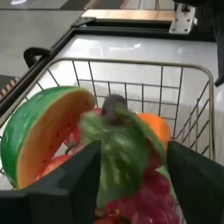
Q1. What forward distance along the gripper's axis separates the fingertips from the watermelon slice located at 43,137? Answer in a sentence.
A1. The approach depth from the fingertips to the watermelon slice located at 43,137 is about 9.4 centimeters.

Q2. The gripper should point straight at the leaf located at 121,152. How far must it move in each in-plane direction? Answer in a sentence.
A2. Getting the TCP in line with the leaf located at 121,152 takes 0.7 centimeters to the left and 1.0 centimeters down.

Q3. Is my end effector aligned on the watermelon slice located at 43,137 inside 5 centimeters?
A3. no

Q4. Forward gap along the gripper's axis between gripper tips and the leaf located at 121,152? Answer in a sentence.
A4. Only counting the approach direction, the leaf located at 121,152 is forward of the fingertip plane by 1.2 centimeters.

